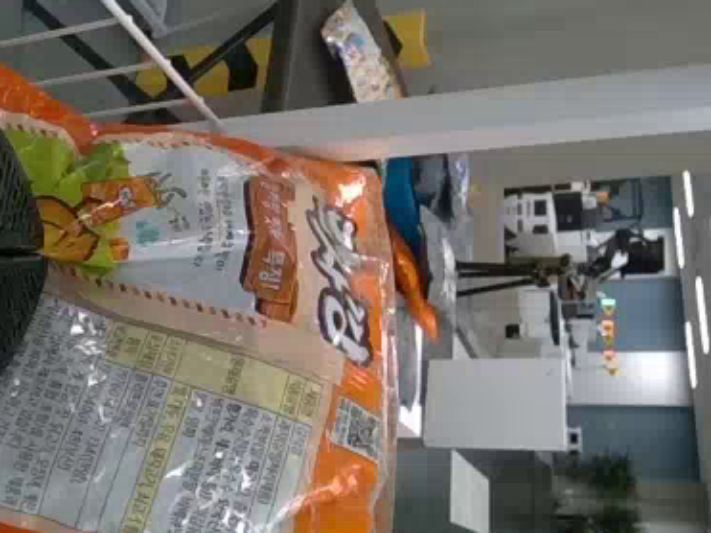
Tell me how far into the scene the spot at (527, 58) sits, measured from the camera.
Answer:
6.0 ft.
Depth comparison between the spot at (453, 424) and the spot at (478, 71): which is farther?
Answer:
The spot at (453, 424).
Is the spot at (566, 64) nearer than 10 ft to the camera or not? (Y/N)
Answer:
Y.
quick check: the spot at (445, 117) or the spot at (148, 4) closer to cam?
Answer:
The spot at (445, 117).
